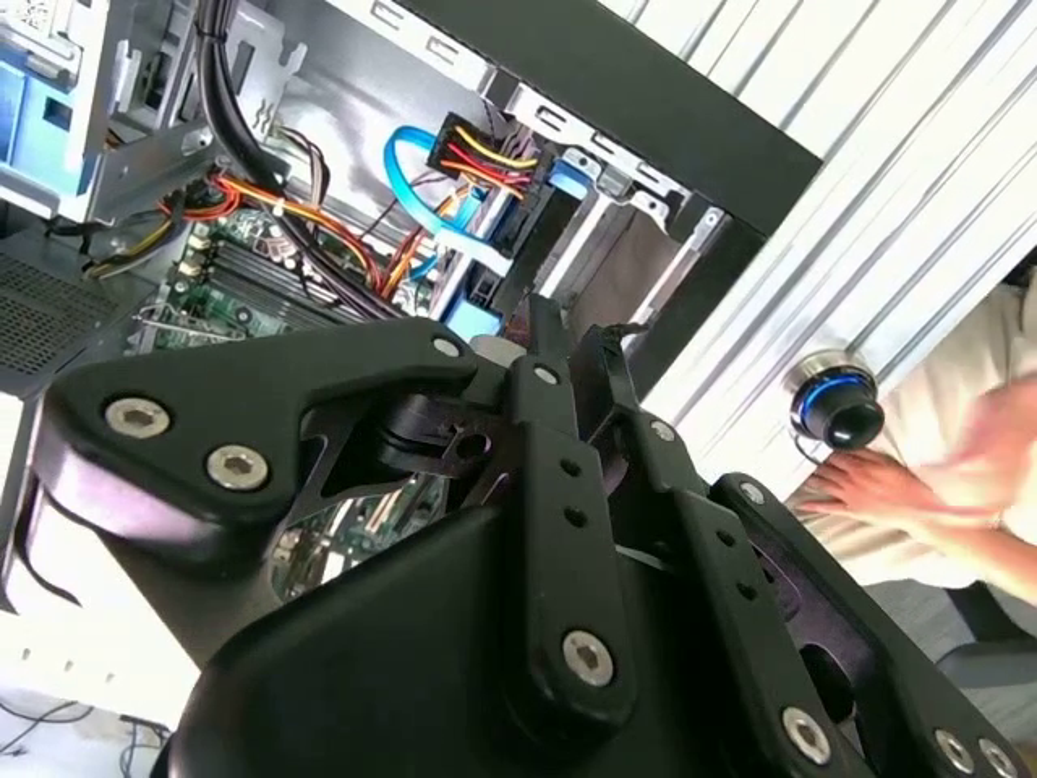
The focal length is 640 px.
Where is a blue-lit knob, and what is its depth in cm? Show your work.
Location: (835, 407)
Edge pixels: (829, 349), (840, 450)
Size in pixels = √((840 − 829)² + (450 − 349)²) = 102 px
Real size ≈ 7.8 cm
Distance from the camera = focal length × real size / size in pixels = 640 × 7.8 / 102 = 48.9 cm
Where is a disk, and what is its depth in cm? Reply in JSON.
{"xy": [543, 230], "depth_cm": 28.5}
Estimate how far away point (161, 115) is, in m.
0.287
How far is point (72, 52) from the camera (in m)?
0.234
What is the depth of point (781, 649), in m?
0.076
